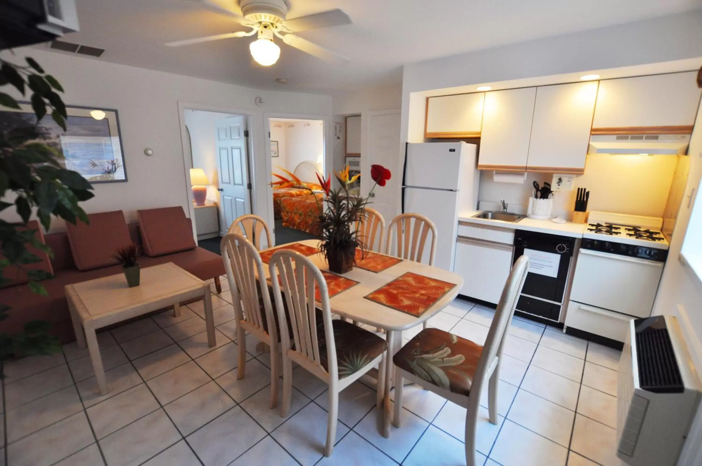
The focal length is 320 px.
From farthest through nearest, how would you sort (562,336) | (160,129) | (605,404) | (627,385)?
(160,129), (562,336), (605,404), (627,385)

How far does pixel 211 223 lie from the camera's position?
5.23 metres

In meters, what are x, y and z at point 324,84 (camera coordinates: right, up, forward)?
(-0.32, 1.81, 3.90)

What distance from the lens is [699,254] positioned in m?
1.77

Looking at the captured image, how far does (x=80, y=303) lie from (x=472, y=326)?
286cm

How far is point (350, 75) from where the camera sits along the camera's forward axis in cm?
348

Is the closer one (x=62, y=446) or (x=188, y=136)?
(x=62, y=446)

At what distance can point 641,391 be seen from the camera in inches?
54.5

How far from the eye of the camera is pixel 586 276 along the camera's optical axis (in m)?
2.46

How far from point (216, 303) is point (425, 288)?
220 centimetres

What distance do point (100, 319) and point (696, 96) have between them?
4.04 metres

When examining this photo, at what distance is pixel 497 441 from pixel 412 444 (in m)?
0.45

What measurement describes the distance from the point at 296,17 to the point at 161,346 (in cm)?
244

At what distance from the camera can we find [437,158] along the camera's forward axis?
2.99m

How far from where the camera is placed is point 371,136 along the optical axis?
431 cm

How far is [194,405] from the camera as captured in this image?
6.14 feet

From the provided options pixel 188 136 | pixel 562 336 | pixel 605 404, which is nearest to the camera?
pixel 605 404

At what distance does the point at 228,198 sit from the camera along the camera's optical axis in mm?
4926

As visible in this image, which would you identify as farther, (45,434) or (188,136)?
(188,136)

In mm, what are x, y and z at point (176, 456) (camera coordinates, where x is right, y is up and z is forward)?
(-853, -1092, 1573)

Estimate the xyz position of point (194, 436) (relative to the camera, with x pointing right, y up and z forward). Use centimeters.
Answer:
(-82, -106, 168)

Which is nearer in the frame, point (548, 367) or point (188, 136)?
point (548, 367)

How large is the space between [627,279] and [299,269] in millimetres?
2397
